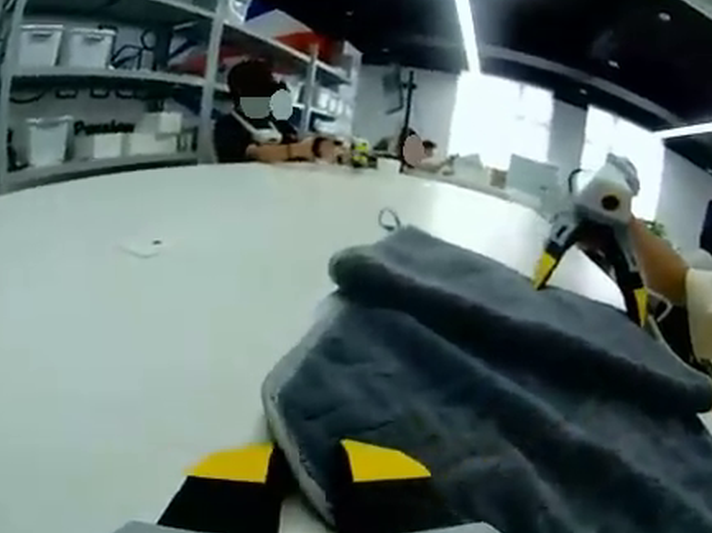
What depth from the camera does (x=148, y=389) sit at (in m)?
0.130

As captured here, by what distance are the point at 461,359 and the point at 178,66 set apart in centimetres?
325.6

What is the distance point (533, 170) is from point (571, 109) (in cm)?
140.5

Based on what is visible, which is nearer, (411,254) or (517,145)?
(411,254)

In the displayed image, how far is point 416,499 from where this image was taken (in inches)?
2.78

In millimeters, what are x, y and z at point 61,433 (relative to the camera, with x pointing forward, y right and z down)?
(89, -114, 65)

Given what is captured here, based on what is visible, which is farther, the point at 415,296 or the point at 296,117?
the point at 296,117

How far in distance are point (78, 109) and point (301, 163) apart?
73.46 inches

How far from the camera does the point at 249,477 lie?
0.079m

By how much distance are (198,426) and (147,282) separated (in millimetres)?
149

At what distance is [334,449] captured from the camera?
0.376 feet

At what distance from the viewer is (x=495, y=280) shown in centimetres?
31.5

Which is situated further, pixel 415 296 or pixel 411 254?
pixel 411 254

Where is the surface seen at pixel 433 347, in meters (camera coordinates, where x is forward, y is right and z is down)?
(0.191, 0.044, 0.045)

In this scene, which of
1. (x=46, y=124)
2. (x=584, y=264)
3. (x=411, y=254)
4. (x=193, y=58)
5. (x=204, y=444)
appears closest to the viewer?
(x=204, y=444)

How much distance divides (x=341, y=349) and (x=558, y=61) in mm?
5699

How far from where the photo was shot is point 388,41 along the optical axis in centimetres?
467.0

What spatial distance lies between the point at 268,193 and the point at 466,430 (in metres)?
0.603

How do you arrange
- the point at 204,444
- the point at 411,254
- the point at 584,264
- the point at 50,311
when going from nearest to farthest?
1. the point at 204,444
2. the point at 50,311
3. the point at 411,254
4. the point at 584,264

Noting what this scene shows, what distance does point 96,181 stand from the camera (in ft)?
2.062

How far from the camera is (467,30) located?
3213 mm

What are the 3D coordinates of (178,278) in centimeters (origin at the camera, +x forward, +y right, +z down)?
(23.8, -13.3, 0.8)

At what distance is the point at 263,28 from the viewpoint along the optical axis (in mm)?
3285
